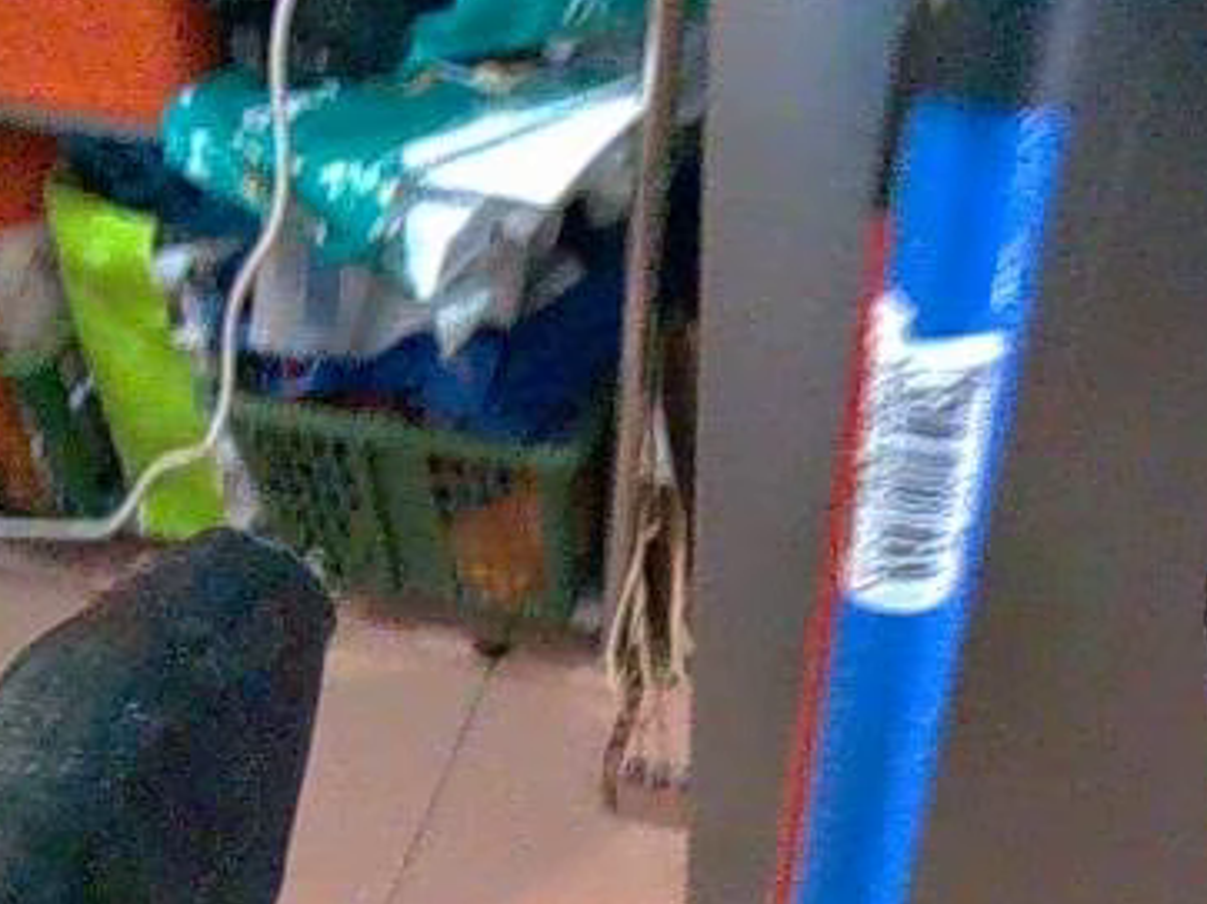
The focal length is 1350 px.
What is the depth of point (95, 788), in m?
0.067
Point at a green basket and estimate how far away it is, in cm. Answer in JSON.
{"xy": [475, 525], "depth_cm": 100.5}
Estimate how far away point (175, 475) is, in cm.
107.4
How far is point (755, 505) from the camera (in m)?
0.622
